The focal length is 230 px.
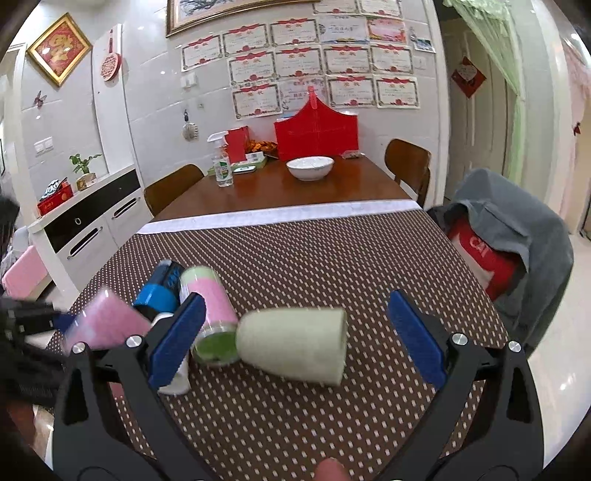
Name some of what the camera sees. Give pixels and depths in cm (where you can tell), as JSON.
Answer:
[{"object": "spray bottle", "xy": [223, 162], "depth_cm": 82.9}, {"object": "white cup", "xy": [173, 381]}, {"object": "pale green cup", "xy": [296, 347], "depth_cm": 18.2}, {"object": "white bowl", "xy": [310, 167]}, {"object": "pink-and-green cup", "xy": [210, 314]}, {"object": "blue cup", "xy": [158, 292], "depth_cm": 27.1}]

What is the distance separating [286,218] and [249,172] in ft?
1.79

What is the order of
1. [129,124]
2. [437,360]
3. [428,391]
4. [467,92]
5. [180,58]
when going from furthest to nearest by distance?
[467,92], [129,124], [180,58], [428,391], [437,360]

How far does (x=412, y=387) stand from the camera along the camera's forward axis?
176 millimetres

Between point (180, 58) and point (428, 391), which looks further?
point (180, 58)

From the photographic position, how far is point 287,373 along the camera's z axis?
0.19m

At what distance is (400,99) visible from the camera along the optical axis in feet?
3.57

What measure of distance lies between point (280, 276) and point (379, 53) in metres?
1.33

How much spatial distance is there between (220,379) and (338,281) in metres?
0.22

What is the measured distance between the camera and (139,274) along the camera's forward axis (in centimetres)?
41.1

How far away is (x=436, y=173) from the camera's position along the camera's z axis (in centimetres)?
129.2

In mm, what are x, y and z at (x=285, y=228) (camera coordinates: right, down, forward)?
(-25, -1, 508)

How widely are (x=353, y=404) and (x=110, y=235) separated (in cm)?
153.4

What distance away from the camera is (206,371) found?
22.4cm

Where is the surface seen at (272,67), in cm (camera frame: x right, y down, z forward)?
(-14.0, -90.7, 104.7)

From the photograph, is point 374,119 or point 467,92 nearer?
point 374,119

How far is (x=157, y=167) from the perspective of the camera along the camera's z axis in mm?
1358

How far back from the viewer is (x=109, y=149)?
1.25m
